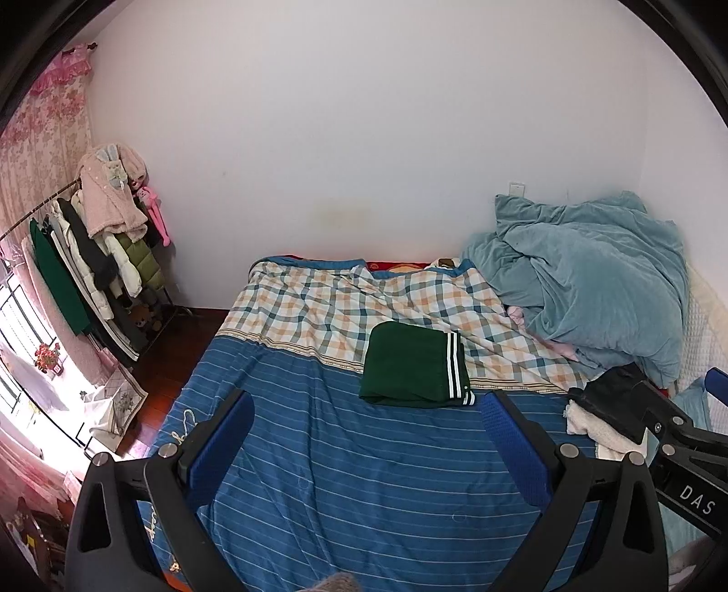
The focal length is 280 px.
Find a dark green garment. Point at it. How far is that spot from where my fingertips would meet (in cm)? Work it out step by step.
Where the fingertips would meet: pixel (365, 377), depth ≈ 13.1 cm
Dark green garment: pixel (412, 364), depth ≈ 67.7 cm
Forward = object depth - fingertip depth = 67.7 - 13.1 = 54.6 cm
Right of the fingertips ≈ 11.5 cm
Down from the fingertips ≈ 11.4 cm
Distance = √(forward² + right² + down²) = √(54.6² + 11.5² + 11.4²) = 57.0 cm
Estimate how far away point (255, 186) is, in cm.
103.2
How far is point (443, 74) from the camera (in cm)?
65.1
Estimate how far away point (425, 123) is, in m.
0.79
